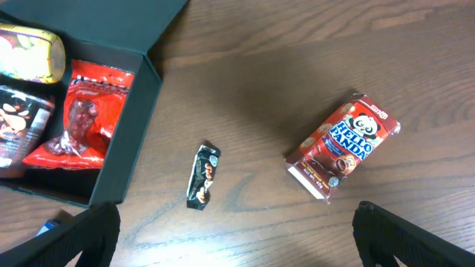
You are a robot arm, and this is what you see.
Q1. Pretend the robot grabs the black box @ (109, 30) and brings it to the dark wrapper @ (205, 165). Does the gripper carry it left or right in the frame?
A1. Right.

Q2. On screen, must the black box @ (109, 30) move down or up to reach the dark wrapper?
A2. Down.

Q3. Hey, if I nudge the gripper 0.2 m forward, are the fingertips going to end up short of the black box @ (109, 30)? Return a boolean.
A3. True

Q4. Would advancing the gripper 0.11 m along its pointing direction carry the fingertips beyond the point level with the dark wrapper? Return a boolean.
A4. False

